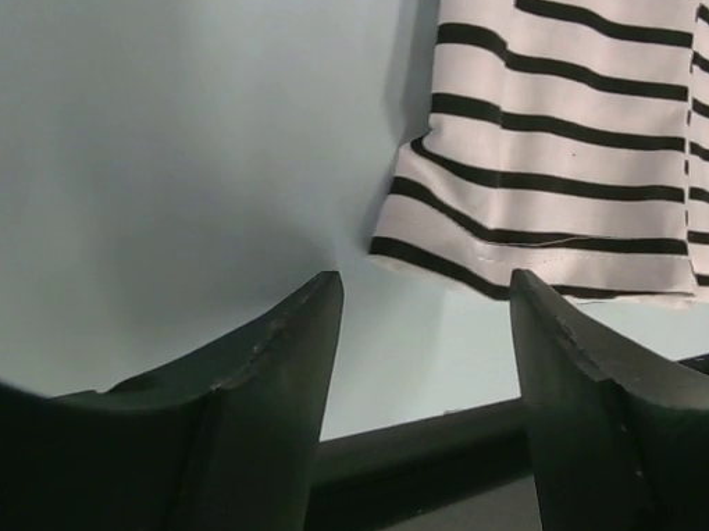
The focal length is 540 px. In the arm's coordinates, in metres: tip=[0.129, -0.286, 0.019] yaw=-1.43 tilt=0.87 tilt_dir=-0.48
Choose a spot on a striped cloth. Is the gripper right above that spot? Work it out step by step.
Striped cloth: at (605, 6)
Where the gripper would land: (405, 277)
Gap right in the picture ~ 0.082 m
Gap up in the picture ~ 0.081 m
Picture right, in the arm's axes = (cos(yaw), sin(yaw)) = (cos(-1.43), sin(-1.43)) = (0.140, -0.990)
Picture up, in the arm's axes = (-sin(yaw), cos(yaw)) = (0.990, 0.140)
Move = gap right * picture right + gap up * picture up = 0.082 * (0.140, -0.990) + 0.081 * (0.990, 0.140) = (0.092, -0.070) m
Target = tip + move = (0.129, -0.286) + (0.092, -0.070) = (0.221, -0.356) m
Distance to move = sqrt(0.092**2 + (-0.070)**2) = 0.116 m
Lined up (within 0.02 m)? 0.116 >= 0.02, so no
